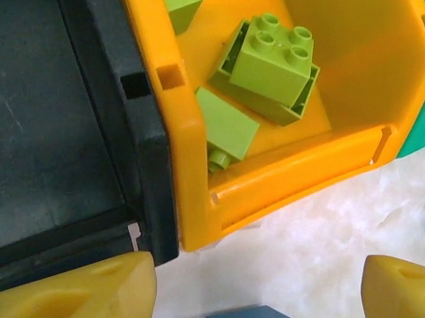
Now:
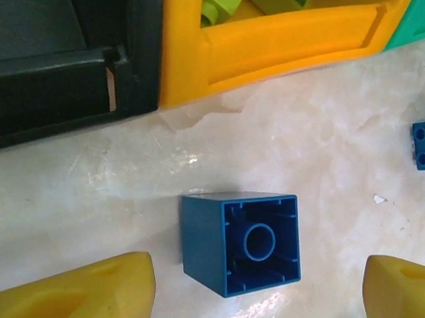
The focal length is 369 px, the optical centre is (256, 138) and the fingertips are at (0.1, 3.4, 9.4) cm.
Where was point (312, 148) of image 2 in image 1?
[331, 252]
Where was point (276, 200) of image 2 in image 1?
out of view
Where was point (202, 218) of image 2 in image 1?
out of view
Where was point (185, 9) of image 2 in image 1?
[193, 192]
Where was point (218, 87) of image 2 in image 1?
[230, 229]
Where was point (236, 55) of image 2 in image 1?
[245, 201]
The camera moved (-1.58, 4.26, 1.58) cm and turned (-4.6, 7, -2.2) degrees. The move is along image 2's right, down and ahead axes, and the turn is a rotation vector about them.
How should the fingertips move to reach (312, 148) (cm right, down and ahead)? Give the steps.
Same point in image 1: (331, 252)
Lens distortion: small
With the camera's turn undone = (331, 252) rotated by (4.6, -7, 2.2) degrees = (280, 221)
Disparity in y = 221 − 148 = 73 px
Pixels from centre = 221 − 138 = 83 px
Depth = (focal length × move down − pixels from centre × move ahead) / disparity = (369 × 4.26 − 83 × 1.58) / 73 = (1571.94 − 131.14) / 73 = 1440.8 / 73 = 19.7 cm
Right of the camera = (x − centre x) × depth / focal length = (312 − 256) × 19.7 / 369 = 3.0 cm
Down from the camera = (y − centre y) × depth / focal length = (148 − 138) × 19.7 / 369 = 0.5 cm
From the fingertips = (right, down, depth) − fingertips = (3.0, 0.5, 19.7) − (0.1, 3.4, 9.4) = (2.9, -2.9, 10.3) cm
Between the fingers? no
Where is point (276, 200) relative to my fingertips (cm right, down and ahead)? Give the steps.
Same point in image 1: out of view, so can't triangulate
Depth ≈ 13.4 cm
Right of the camera = (x − centre x) × depth / focal length = (276 − 256) × 13.4 / 369 = 0.7 cm
Down from the camera = (y − centre y) × depth / focal length = (200 − 138) × 13.4 / 369 = 2.3 cm
From the fingertips = (right, down, depth) − fingertips = (0.7, 2.3, 13.4) − (0.1, 3.4, 9.4) = (0.6, -1.1, 4.0) cm
Between the fingers? no
